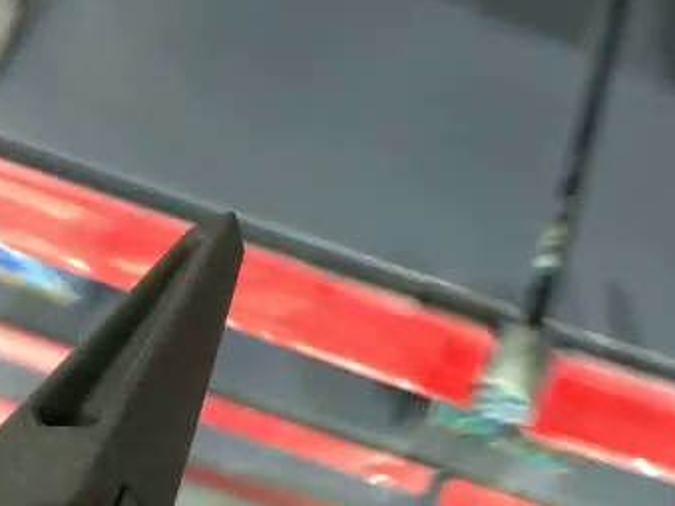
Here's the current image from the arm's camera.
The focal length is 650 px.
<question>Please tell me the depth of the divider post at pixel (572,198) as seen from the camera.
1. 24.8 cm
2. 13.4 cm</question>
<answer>1. 24.8 cm</answer>
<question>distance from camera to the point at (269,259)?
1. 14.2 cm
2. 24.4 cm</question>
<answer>2. 24.4 cm</answer>
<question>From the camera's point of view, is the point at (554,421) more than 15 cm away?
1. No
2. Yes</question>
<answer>2. Yes</answer>
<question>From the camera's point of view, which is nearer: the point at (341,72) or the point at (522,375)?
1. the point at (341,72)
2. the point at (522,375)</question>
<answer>2. the point at (522,375)</answer>
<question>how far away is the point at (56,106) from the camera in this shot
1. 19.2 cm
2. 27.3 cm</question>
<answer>2. 27.3 cm</answer>
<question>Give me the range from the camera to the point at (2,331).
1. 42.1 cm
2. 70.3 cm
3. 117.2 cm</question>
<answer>2. 70.3 cm</answer>
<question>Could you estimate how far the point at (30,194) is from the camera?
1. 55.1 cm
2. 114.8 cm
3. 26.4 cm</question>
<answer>3. 26.4 cm</answer>
